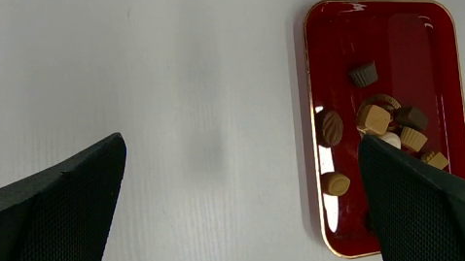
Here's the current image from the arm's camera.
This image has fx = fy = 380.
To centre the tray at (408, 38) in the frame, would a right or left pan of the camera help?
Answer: Right
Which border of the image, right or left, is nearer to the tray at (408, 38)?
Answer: Right
